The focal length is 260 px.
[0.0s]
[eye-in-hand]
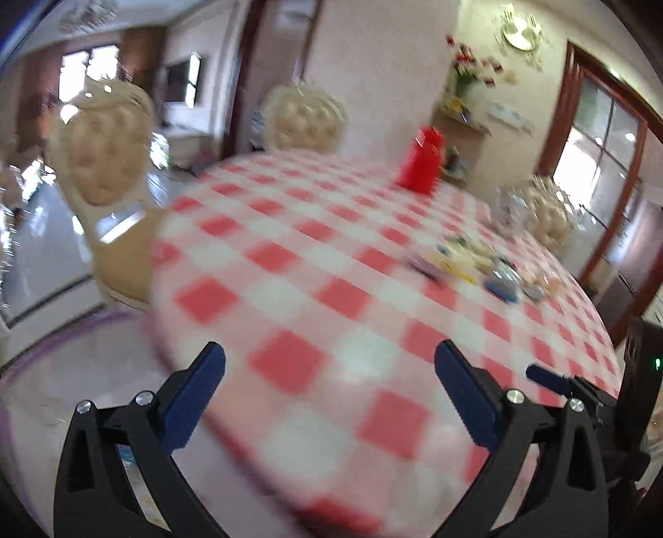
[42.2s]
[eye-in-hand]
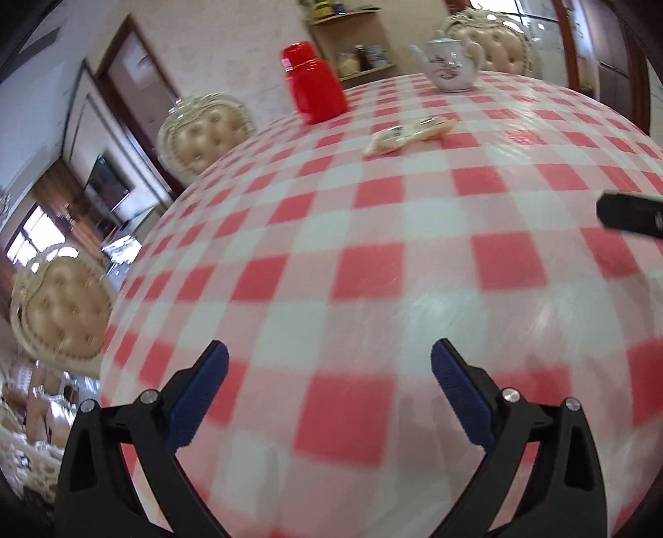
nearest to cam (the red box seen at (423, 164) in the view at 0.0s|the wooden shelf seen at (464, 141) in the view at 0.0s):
the red box
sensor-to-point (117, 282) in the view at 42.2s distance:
2.55 m
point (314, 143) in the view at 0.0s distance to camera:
1.33 m
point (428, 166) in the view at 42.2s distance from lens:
0.27 m
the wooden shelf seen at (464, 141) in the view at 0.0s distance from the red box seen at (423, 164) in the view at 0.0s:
0.98 m
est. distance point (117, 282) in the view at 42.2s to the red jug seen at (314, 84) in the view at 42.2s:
3.52 m
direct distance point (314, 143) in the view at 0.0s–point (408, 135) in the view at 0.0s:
0.57 m
